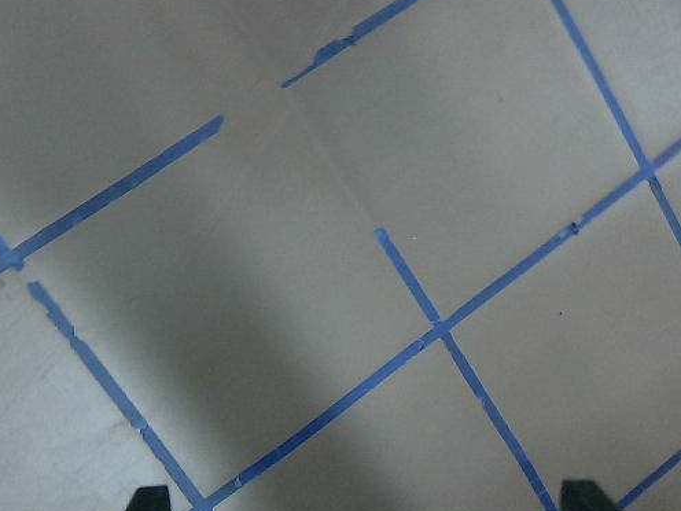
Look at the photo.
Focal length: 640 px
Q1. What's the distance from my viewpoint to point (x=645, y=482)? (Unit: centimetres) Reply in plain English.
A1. Point (x=645, y=482) appears at a camera distance of 60.7 cm.

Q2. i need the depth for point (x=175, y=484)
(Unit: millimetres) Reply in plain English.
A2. Seen from the camera, point (x=175, y=484) lies at a depth of 478 mm.

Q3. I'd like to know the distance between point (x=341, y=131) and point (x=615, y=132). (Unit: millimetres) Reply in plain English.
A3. As the crow flies, point (x=341, y=131) to point (x=615, y=132) is 255 mm.

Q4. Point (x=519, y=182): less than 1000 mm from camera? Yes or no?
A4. Yes

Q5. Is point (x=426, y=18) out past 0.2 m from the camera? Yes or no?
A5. Yes

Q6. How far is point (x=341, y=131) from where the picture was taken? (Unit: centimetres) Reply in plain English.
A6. Along the camera's viewing axis, point (x=341, y=131) is 50.3 cm out.

